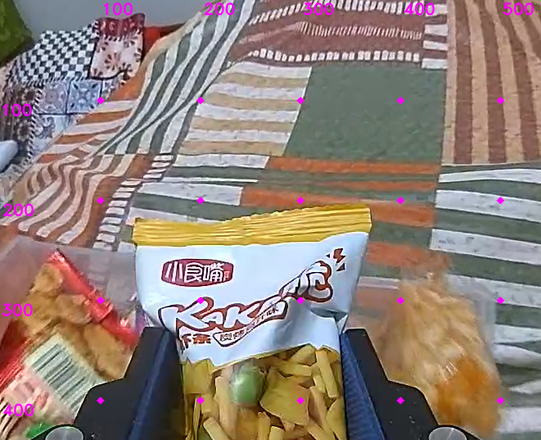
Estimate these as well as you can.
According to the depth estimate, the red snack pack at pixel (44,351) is 169 mm from the camera.
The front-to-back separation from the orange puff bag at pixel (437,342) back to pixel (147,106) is 333 mm.
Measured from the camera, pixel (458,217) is 279 mm away.
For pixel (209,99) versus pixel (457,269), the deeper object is pixel (209,99).
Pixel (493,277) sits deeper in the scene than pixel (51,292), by 78 mm.
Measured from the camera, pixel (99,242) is 332 mm away.
